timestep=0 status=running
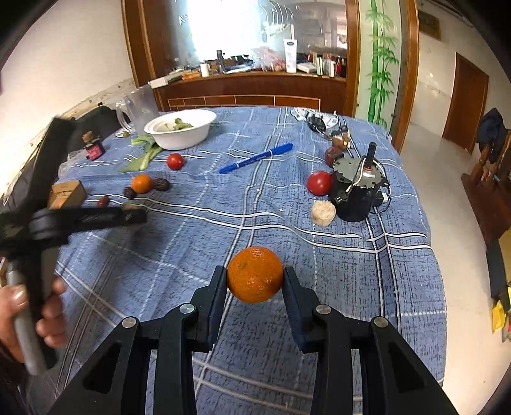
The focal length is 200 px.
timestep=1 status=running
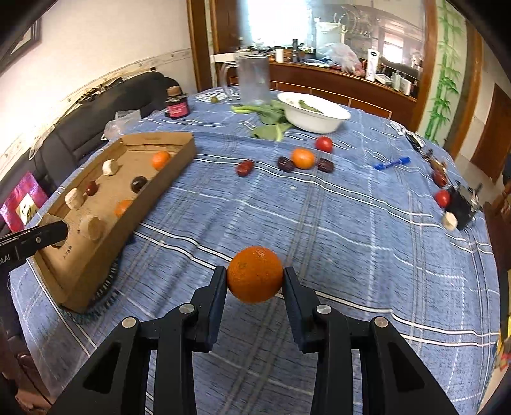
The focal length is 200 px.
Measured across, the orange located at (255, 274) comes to three centimetres.
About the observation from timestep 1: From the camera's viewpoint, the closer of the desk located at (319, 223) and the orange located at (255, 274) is the orange.
